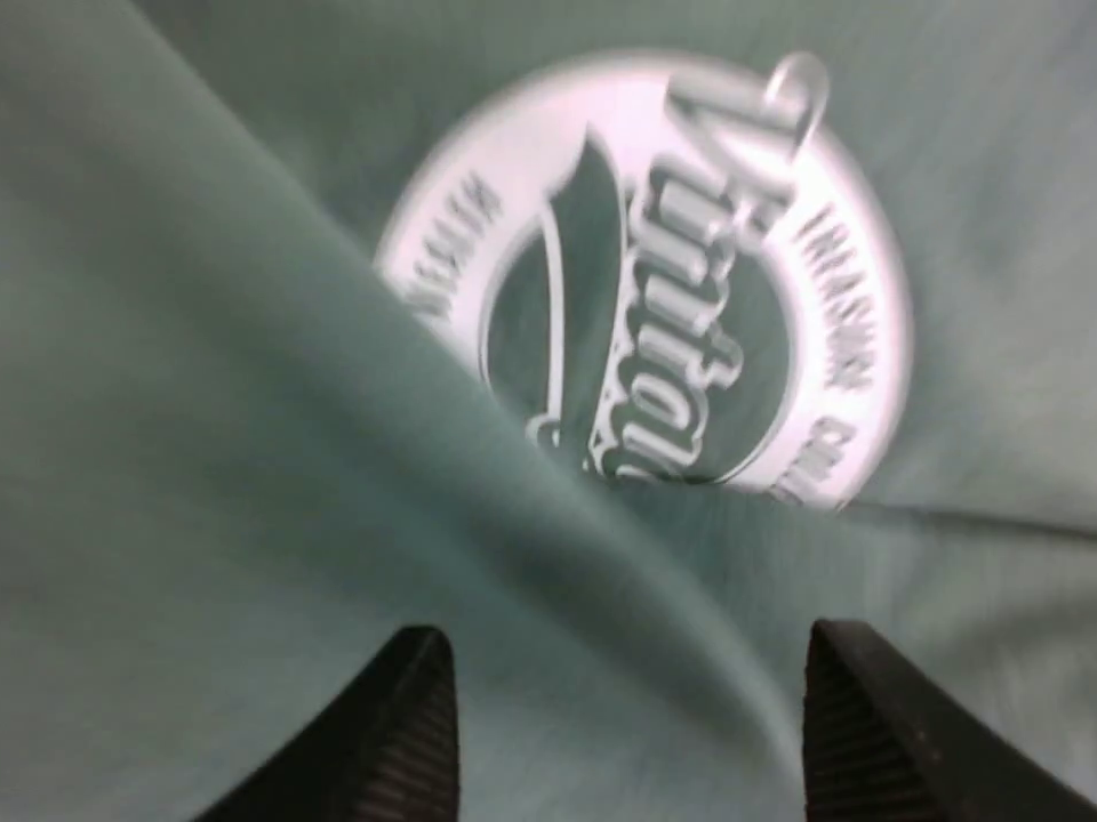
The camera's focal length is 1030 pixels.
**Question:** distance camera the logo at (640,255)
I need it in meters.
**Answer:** The depth is 0.162 m.

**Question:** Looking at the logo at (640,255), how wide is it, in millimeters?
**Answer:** My estimate is 82 mm.

